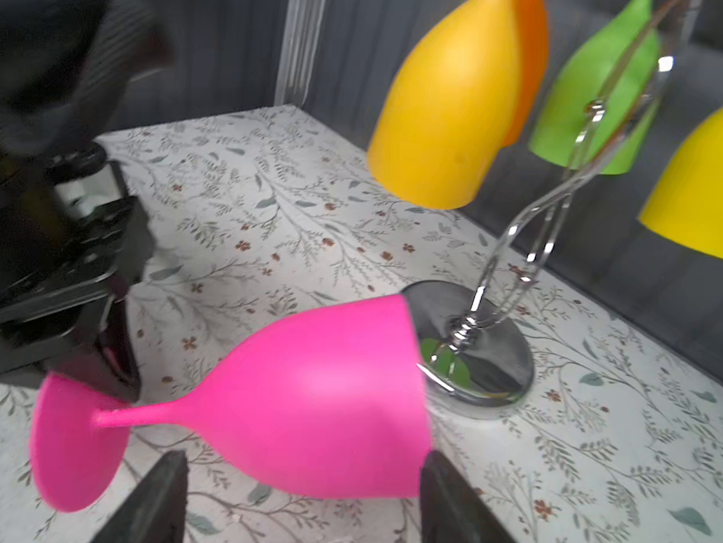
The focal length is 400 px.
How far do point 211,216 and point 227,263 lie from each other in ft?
0.253

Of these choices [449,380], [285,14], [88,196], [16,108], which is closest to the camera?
[16,108]

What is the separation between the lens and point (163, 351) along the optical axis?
317 mm

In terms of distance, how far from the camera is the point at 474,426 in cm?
36.7

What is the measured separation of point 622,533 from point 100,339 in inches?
15.25

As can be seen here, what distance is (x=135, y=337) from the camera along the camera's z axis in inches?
12.47

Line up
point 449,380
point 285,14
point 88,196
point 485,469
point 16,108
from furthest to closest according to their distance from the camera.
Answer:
point 285,14 → point 449,380 → point 485,469 → point 88,196 → point 16,108

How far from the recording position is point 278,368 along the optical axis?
0.506ft

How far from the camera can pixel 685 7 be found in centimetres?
23.5

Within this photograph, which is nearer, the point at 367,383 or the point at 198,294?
the point at 367,383

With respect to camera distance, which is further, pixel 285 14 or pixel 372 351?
pixel 285 14

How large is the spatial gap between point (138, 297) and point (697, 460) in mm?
530

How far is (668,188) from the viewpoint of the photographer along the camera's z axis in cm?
31.6

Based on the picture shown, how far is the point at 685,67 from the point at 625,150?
205 millimetres

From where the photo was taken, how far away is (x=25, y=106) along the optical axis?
0.369 feet

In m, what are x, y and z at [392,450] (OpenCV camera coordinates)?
(0.010, 0.059, 0.147)

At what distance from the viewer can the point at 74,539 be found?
0.219 m

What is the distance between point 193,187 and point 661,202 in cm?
46.3

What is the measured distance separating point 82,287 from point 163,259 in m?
0.259

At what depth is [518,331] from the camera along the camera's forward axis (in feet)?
1.440

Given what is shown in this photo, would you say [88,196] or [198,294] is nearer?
[88,196]

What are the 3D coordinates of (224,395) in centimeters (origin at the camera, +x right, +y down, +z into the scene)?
(-5.7, 4.7, 15.9)

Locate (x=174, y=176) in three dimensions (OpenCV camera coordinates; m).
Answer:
(-0.246, -0.115, 0.485)
